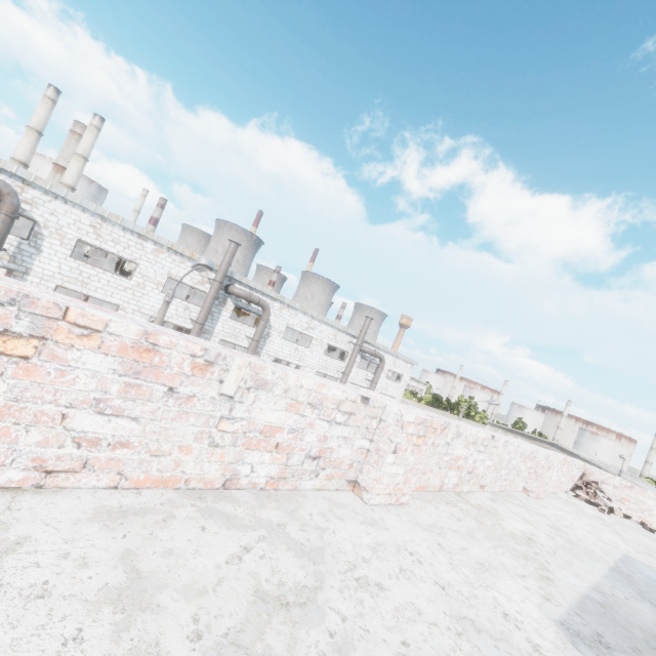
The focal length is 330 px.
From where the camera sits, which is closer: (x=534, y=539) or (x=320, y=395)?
(x=320, y=395)

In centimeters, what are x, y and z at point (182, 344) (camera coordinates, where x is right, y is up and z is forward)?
(-74, -9, 168)

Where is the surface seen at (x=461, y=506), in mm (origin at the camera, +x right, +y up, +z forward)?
(1454, -1944, 3564)

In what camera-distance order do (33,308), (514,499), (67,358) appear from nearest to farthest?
(33,308)
(67,358)
(514,499)

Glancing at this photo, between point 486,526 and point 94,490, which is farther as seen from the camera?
point 486,526

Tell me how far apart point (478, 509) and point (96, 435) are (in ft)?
12.6

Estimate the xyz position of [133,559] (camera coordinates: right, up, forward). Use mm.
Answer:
(-760, -905, 1284)

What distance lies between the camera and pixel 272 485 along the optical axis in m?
2.24

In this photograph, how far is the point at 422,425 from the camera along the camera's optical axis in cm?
288

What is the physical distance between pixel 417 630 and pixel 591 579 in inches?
105

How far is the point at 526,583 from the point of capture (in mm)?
2418

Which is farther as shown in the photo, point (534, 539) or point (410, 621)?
point (534, 539)

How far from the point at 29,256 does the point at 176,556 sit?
65.8 ft

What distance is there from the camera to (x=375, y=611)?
1533mm

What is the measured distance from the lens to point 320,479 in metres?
2.52

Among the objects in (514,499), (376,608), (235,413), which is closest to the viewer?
(376,608)

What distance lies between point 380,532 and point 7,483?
209cm

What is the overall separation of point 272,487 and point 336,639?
1.04m

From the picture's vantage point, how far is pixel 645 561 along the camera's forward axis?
14.7 feet

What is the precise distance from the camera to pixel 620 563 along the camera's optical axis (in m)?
3.91

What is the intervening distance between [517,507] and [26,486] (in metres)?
5.27

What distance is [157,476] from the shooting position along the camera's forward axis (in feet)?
5.72

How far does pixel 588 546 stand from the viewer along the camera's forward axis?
404 cm
